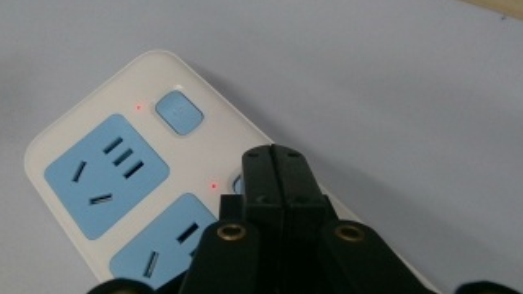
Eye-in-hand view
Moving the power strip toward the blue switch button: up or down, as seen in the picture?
up
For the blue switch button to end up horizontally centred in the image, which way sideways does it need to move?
right
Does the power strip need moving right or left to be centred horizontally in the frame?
right
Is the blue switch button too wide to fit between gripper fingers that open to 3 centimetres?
No
